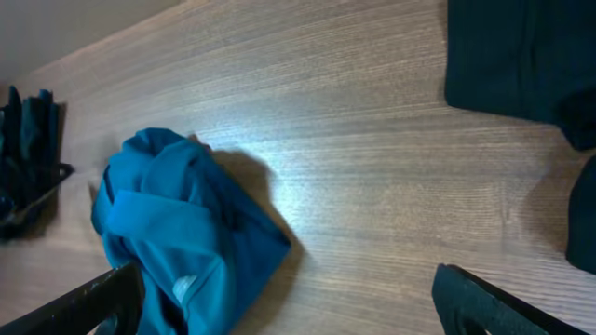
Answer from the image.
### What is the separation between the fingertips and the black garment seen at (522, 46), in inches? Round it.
10

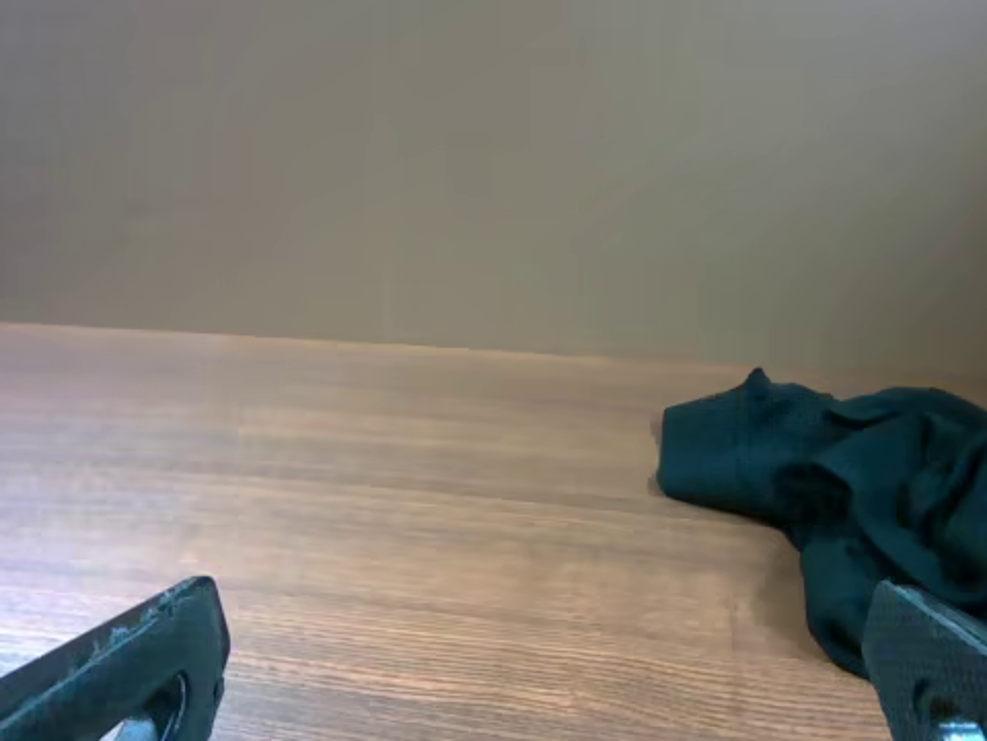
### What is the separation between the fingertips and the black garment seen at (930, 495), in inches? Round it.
13

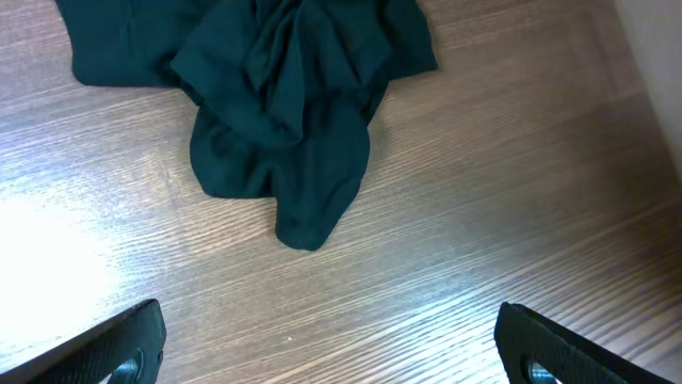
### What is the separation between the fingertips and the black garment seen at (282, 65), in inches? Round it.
8

